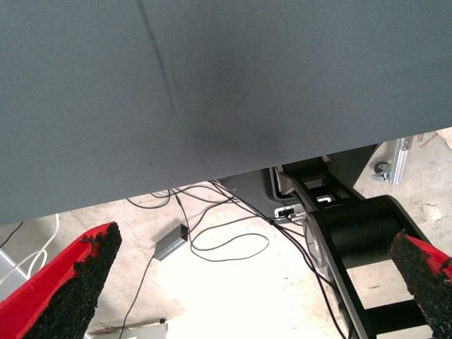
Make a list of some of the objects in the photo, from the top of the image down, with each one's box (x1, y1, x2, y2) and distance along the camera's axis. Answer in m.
- grey power adapter: [153, 224, 189, 261], 1.477 m
- black cable: [275, 225, 339, 292], 0.639 m

